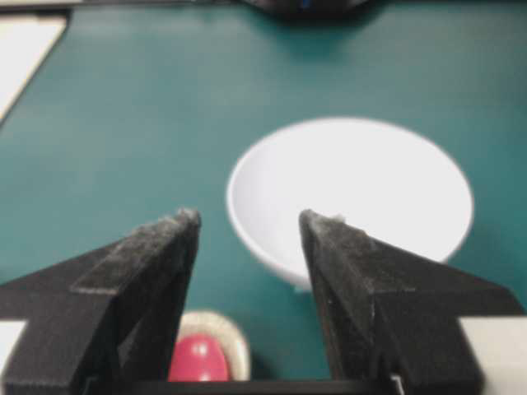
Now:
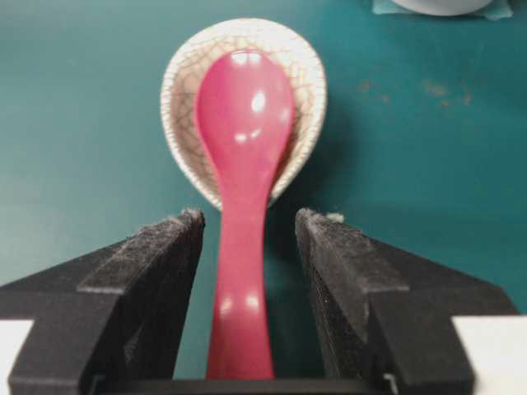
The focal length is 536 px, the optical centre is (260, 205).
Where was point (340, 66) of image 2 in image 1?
[269, 338]
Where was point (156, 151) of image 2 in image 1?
out of view
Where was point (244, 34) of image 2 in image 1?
[197, 327]
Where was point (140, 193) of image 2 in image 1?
out of view
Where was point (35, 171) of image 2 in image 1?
out of view
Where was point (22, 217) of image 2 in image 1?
out of view
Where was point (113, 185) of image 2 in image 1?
out of view
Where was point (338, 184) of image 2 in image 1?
out of view
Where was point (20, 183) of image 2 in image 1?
out of view
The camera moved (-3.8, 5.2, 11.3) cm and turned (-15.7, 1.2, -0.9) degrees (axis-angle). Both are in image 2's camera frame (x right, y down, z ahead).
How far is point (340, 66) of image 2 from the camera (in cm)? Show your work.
In image 1: (269, 338)
Lens distortion: small
Corrected for the turn = (269, 338) rotated by (15.7, -1.2, 0.9) degrees = (257, 189)
Disparity in y = 189 - 66 = 123 px
Pixels from centre = 189 - 205 = -16 px
Depth = (focal length * move down - pixels from centre * move ahead) / disparity = (536 * 5.2 - (-16) * 11.3) / 123 = (2787.2 - (-180.8)) / 123 = 2968 / 123 = 24.1 cm
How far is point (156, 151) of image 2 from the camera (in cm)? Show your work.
In image 1: out of view, so can't triangulate
Depth by eye ~ 22.0 cm
